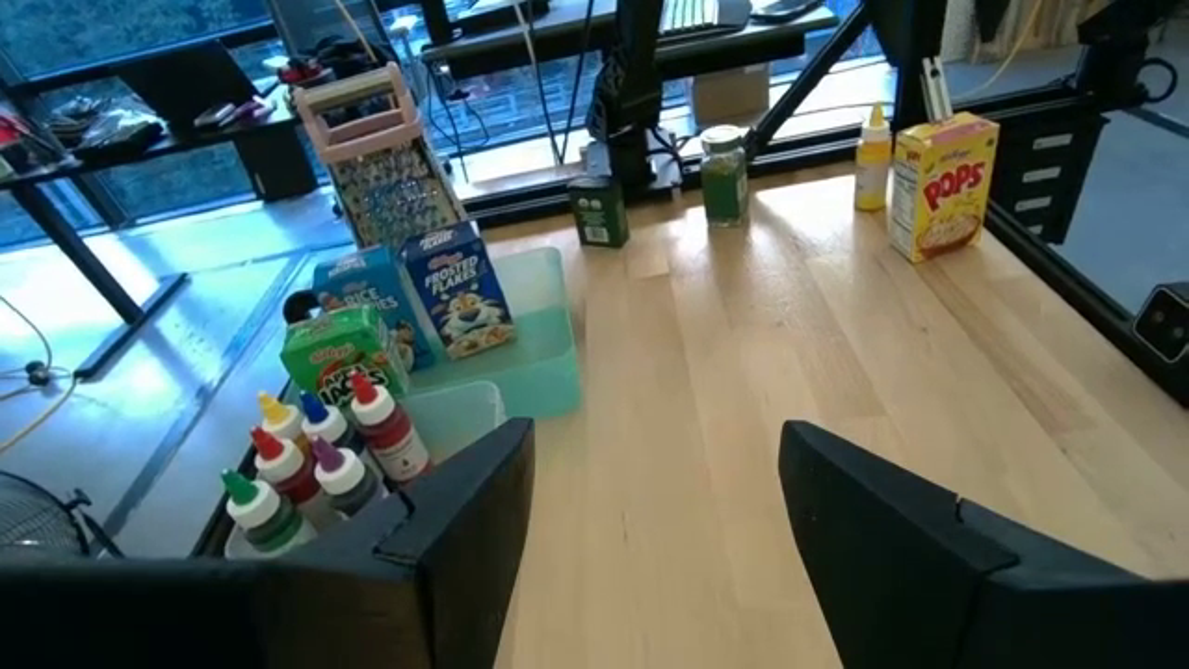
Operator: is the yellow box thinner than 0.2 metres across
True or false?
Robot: true
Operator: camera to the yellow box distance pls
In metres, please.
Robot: Estimated at 0.525 metres.
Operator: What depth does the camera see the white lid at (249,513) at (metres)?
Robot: I'd estimate 0.378 metres.
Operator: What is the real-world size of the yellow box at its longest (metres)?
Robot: Around 0.129 metres, longest side.
